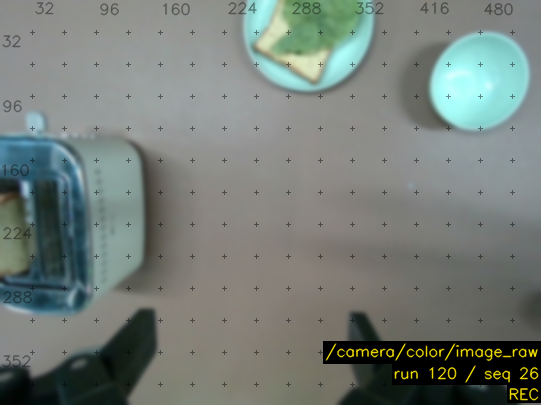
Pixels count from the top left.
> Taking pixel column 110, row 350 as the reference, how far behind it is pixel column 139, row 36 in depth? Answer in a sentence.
The additional distance from the camera to pixel column 139, row 36, beyond pixel column 110, row 350, is 0.430 m.
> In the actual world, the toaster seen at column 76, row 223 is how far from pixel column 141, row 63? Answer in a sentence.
The straight-line distance between the toaster seen at column 76, row 223 and pixel column 141, row 63 is 0.295 m.
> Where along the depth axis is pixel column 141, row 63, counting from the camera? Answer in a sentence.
The distance between the lens and pixel column 141, row 63 is 0.553 m.
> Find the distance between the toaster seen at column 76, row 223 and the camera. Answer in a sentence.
Relative to the camera, the toaster seen at column 76, row 223 sits at a depth of 0.432 m.
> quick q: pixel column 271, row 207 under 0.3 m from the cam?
no
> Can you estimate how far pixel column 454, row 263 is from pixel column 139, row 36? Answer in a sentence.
Pixel column 454, row 263 lies at a distance from pixel column 139, row 36 of about 0.669 m.
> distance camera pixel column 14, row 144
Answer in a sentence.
The depth of pixel column 14, row 144 is 0.419 m.
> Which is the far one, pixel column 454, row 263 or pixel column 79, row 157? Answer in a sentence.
Between pixel column 454, row 263 and pixel column 79, row 157, the object deeper in the scene is pixel column 454, row 263.
